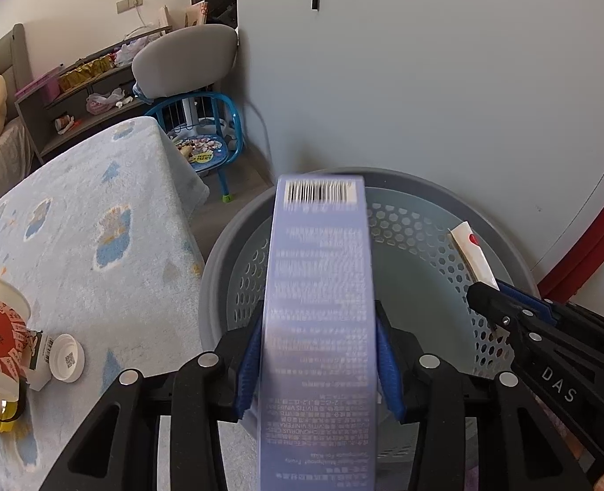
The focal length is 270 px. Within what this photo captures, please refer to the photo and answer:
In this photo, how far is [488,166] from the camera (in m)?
0.252

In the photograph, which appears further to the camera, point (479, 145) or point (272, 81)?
point (272, 81)

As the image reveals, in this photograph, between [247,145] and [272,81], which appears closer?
[272,81]

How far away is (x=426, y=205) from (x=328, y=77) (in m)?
0.344

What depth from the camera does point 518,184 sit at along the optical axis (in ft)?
0.733

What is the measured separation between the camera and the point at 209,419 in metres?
0.057

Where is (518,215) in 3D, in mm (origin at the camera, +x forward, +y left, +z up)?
(236, -245, 35)

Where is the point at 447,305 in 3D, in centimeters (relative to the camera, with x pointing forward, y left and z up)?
(27.7, -16.7, -7.0)

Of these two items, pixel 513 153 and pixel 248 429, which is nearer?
pixel 248 429

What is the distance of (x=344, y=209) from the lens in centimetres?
12.1

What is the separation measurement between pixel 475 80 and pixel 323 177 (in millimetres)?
249

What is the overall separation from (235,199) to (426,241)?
77.6 centimetres

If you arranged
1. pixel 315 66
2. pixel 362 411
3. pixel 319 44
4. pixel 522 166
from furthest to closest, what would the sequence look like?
pixel 315 66 > pixel 319 44 > pixel 522 166 > pixel 362 411

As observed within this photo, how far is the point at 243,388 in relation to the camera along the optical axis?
0.239 feet

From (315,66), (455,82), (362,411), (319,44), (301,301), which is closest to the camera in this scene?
(362,411)

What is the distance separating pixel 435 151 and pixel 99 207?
1.426 feet

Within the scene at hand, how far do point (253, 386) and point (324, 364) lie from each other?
1.02 inches

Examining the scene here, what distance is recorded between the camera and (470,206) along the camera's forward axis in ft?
0.735

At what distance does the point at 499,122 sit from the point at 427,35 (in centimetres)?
14.1

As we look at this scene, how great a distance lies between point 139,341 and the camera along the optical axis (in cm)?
16.7

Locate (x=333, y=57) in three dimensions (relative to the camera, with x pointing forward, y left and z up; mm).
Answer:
(402, -51, 337)

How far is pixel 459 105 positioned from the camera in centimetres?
25.0

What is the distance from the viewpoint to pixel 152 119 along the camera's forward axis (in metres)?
0.417
